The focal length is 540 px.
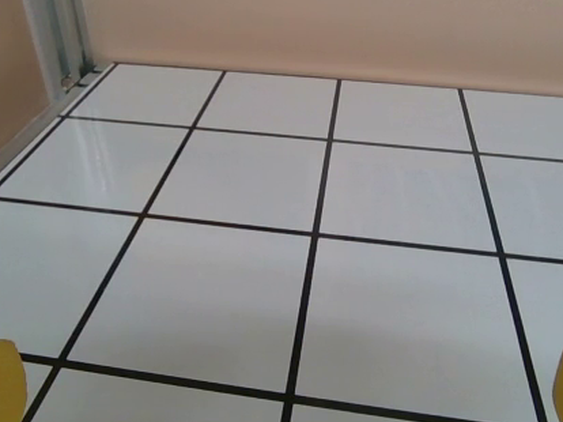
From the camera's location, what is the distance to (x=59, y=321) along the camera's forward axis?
252mm

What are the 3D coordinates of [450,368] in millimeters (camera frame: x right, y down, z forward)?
(72, 67, 234)

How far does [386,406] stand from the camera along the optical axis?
0.723 feet

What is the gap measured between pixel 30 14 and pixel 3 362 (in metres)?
0.452

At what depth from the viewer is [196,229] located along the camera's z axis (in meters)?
0.303

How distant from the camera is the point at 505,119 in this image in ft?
1.318

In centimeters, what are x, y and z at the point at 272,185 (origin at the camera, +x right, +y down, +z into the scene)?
(-0.5, -1.6, 33.5)

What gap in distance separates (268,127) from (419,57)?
17.2 centimetres

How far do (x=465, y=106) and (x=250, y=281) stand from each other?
245 millimetres

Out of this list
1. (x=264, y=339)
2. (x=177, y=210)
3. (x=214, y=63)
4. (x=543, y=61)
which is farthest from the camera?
(x=214, y=63)

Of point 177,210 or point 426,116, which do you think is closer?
point 177,210

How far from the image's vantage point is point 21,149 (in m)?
0.368

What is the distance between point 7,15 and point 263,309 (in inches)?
13.70

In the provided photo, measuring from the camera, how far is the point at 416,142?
375 mm

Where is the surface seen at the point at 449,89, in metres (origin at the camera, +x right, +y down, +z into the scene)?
(0.139, -0.101, 0.440)

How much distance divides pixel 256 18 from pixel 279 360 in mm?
334

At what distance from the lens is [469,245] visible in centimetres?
29.3

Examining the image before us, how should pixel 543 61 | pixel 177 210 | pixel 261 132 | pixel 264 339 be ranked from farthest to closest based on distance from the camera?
pixel 543 61 > pixel 261 132 > pixel 177 210 > pixel 264 339

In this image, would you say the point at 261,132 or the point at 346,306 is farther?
the point at 261,132

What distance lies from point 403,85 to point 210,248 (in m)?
0.242

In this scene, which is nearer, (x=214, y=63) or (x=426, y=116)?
(x=426, y=116)

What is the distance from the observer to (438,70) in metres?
0.473

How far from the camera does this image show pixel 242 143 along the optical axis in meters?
0.372
